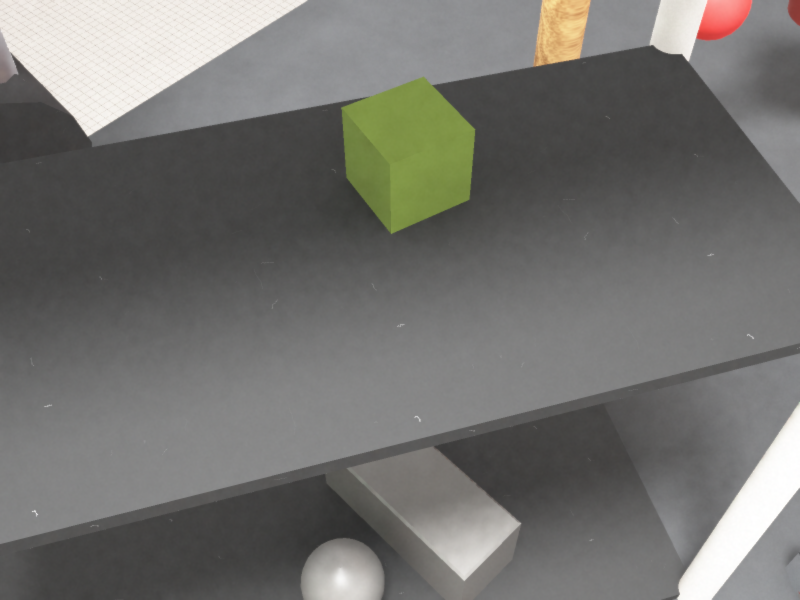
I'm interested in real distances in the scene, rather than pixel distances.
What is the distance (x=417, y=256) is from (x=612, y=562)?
0.860 feet

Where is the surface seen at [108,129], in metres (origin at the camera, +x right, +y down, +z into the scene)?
(-0.234, -0.137, 0.705)

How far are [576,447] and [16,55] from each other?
2.066 m

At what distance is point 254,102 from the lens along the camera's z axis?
725 millimetres

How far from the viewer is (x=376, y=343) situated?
0.898 feet

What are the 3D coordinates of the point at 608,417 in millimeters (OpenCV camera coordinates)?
(126, 71, 531)

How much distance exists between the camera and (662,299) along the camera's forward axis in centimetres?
28.4

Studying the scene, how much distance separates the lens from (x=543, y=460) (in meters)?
0.513

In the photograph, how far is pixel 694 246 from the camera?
0.978ft

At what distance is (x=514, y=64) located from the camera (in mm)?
755

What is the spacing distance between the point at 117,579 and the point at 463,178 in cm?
30.8

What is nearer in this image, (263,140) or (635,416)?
(263,140)

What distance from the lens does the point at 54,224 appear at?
305 millimetres

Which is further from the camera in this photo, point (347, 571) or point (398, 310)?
point (347, 571)

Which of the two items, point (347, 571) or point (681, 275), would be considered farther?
point (347, 571)

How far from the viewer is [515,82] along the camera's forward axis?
0.353 meters

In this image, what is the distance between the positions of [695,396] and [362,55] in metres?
0.410

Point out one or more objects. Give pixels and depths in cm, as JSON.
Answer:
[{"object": "ball", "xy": [342, 572], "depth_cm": 42.8}]
